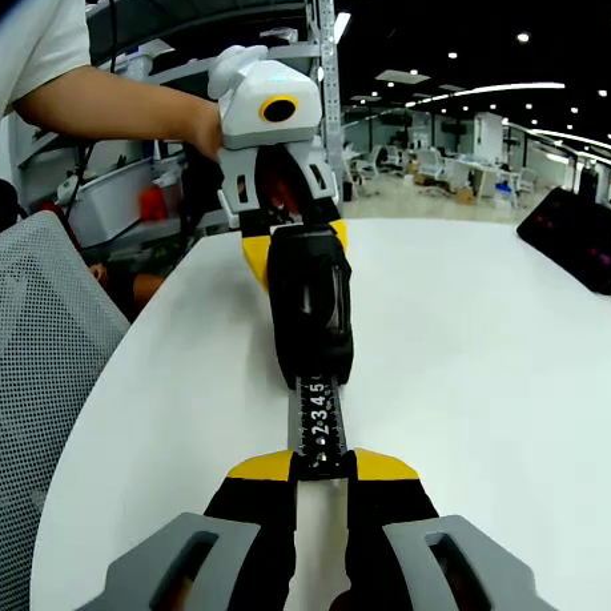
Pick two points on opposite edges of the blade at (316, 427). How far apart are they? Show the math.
True size ~ 2.1 cm
Endpoints: (299, 429), (342, 426)
Size in pixels = sqrt((342 - 299)**2 + (429 - 426)**2) = 43 px
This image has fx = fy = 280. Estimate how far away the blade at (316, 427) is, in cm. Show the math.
Depth = focal length * true size / size in pixels = 280 * 2.1 / 43 = 13.7 cm
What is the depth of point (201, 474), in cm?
12.2
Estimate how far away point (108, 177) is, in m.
0.795
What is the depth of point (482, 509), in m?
0.095
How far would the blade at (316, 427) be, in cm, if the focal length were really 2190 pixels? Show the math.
Depth = focal length * true size / size in pixels = 2190 * 2.1 / 43 = 107.0 cm
